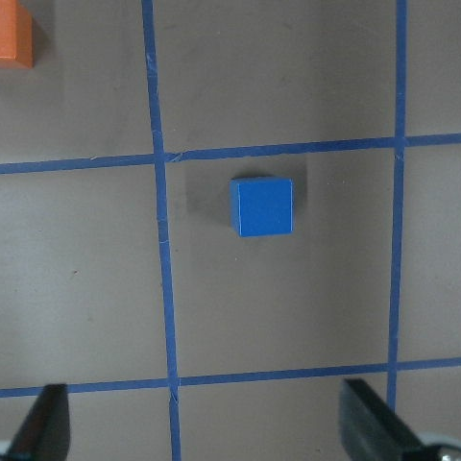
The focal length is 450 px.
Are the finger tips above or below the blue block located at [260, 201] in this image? below
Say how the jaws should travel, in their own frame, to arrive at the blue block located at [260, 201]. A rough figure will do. right: 3 in, up: 2 in, forward: 10 in
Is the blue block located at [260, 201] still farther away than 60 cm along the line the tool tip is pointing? no
